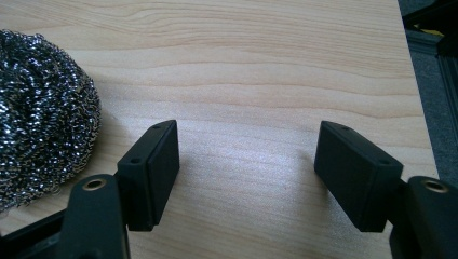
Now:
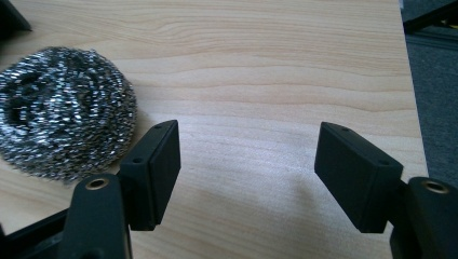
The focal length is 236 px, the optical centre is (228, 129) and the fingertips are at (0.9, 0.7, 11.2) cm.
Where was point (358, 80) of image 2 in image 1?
[359, 82]
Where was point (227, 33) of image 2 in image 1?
[212, 24]
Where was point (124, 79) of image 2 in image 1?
[82, 74]
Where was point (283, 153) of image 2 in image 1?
[280, 160]
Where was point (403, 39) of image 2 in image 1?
[404, 38]
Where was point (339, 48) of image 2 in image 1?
[338, 45]
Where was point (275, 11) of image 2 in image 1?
[267, 1]
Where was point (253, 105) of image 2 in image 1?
[243, 108]
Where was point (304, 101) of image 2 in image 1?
[301, 105]
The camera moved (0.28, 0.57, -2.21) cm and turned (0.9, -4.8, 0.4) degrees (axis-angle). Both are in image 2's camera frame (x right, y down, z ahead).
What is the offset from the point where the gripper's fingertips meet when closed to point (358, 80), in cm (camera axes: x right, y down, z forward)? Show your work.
Match in image 1: (359, 82)
Lens distortion: small
Without the rotation = (359, 82) rotated by (-0.9, 4.8, -0.4) degrees = (385, 82)
Shift in x = 385 - 358 = 27 px
Pixels from centre = 385 - 228 = 157 px
Depth = (focal length * move right - pixels from centre * move ahead) / shift = (236 * 0.28 - 157 * (-2.21)) / 27 = (66.08 - (-346.97)) / 27 = 413.05 / 27 = 15.3 cm
Right of the camera = (x - centre x) * depth / focal length = (358 - 228) * 15.3 / 236 = 8.4 cm
Down from the camera = (y - centre y) * depth / focal length = (80 - 129) * 15.3 / 236 = -3.2 cm
From the fingertips = (right, down, depth) - fingertips = (8.4, -3.2, 15.3) - (0.9, 0.7, 11.2) = (7.5, -3.9, 4.1) cm
Would closing now pinch that exact spot? no
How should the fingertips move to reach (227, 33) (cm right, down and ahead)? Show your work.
Match in image 1: (212, 24)
Lens distortion: small
Without the rotation = (212, 24) rotated by (-0.9, 4.8, -0.4) degrees = (231, 29)
Shift in x = 231 - 227 = 4 px, too small to triangulate
Depth ~ 17.9 cm
Right of the camera = (x - centre x) * depth / focal length = (227 - 228) * 17.9 / 236 = -0.1 cm
Down from the camera = (y - centre y) * depth / focal length = (33 - 129) * 17.9 / 236 = -7.3 cm
From the fingertips = (right, down, depth) - fingertips = (-0.1, -7.3, 17.9) - (0.9, 0.7, 11.2) = (-1.0, -8.0, 6.7) cm
Would closing now pinch that exact spot? no
